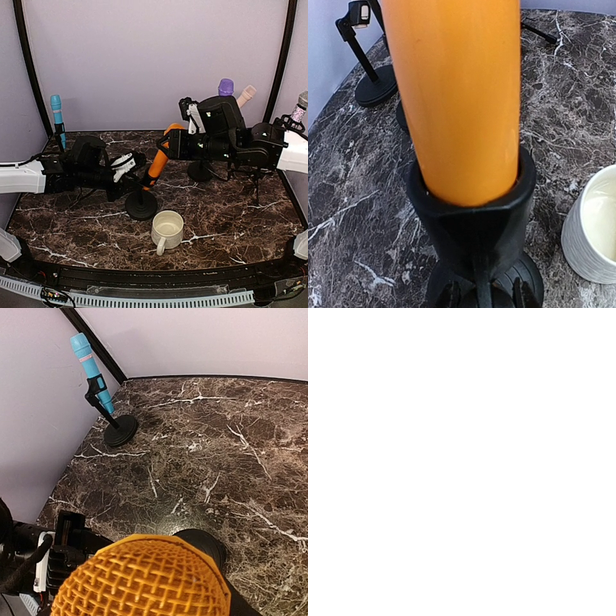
**Relative to the camera, is the spot at pixel (428, 260) farther off than the black clip near (473, 219)?**
yep

**What's the distance from my viewpoint to the spot at pixel (384, 74) in millimeters?**
480 mm

**Not the pixel distance, the real one: how far is the black clip near (473, 219) from the spot at pixel (458, 228) in millimeters?**
6 mm

**Does the spot at pixel (545, 228) or the spot at pixel (458, 228) sit farther from the camera?**
the spot at pixel (545, 228)

**Can you tell me which is farther away, the spot at pixel (500, 124) or the spot at pixel (412, 231)?**
the spot at pixel (412, 231)

